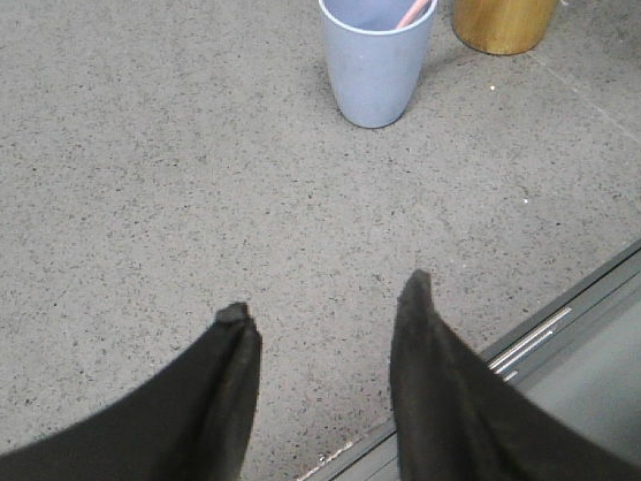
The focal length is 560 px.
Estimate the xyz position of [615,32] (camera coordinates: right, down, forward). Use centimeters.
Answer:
(25.8, -18.2, 48.4)

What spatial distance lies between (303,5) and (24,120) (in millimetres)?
261

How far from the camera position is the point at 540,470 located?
2.59 inches

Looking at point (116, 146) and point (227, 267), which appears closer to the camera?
point (227, 267)

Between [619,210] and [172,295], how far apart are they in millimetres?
315

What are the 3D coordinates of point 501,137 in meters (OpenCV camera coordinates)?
(0.140, -0.080, 0.433)

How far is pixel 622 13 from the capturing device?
19.54 inches

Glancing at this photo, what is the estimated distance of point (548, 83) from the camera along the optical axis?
0.46 metres

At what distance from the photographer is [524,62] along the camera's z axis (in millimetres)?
471

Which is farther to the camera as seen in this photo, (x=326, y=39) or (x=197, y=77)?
(x=197, y=77)

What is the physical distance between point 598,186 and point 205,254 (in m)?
0.29

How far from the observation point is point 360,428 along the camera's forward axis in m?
0.33

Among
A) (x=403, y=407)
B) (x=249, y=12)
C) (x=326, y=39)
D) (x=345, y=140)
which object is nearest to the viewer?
(x=403, y=407)

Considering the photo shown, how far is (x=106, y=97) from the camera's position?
475 millimetres

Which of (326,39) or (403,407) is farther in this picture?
(326,39)

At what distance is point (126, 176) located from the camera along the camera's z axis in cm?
43.2

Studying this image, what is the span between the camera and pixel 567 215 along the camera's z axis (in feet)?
1.30

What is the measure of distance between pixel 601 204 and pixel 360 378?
0.699ft

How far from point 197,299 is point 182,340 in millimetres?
28

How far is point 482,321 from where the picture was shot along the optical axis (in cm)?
36.0

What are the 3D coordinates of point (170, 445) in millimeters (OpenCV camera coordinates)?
(-18, 25, 70)

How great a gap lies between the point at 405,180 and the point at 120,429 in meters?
0.36

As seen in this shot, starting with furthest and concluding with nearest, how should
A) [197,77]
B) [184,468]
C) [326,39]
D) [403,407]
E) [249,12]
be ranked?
1. [249,12]
2. [197,77]
3. [326,39]
4. [403,407]
5. [184,468]
